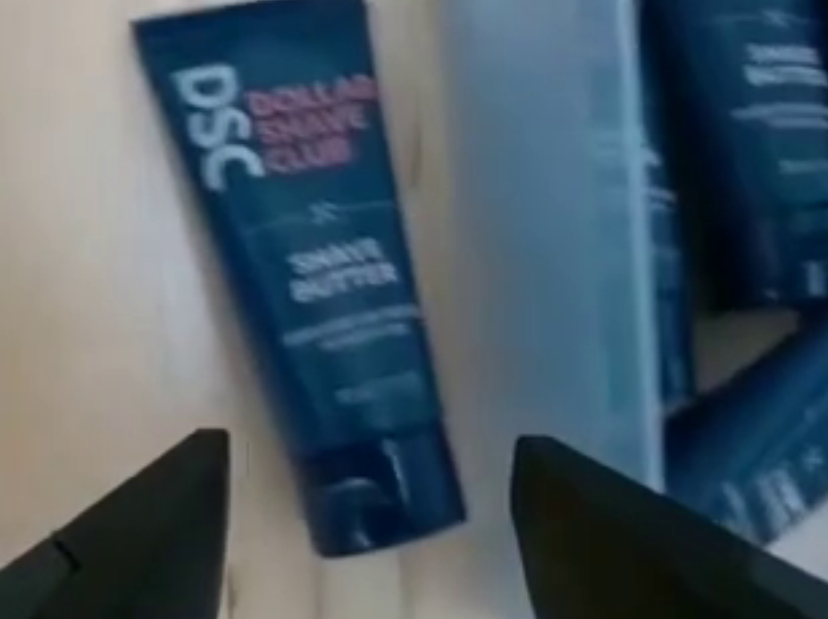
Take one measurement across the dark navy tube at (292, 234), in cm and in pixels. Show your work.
True size ≈ 10.0 cm
Edges: (246, 2), (355, 552)
Size in the image = √((355 − 246)² + (552 − 2)²) = 561 px
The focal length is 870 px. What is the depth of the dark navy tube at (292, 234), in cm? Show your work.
Distance from the camera = focal length × true size / size in the image = 870 × 10.0 / 561 = 15.5 cm
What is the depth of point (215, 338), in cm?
16.3
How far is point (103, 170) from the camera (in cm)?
15.9
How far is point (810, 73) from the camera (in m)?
0.166
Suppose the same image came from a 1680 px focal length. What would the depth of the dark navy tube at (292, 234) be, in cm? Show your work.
Distance from the camera = focal length × true size / size in the image = 1680 × 10.0 / 561 = 29.9 cm
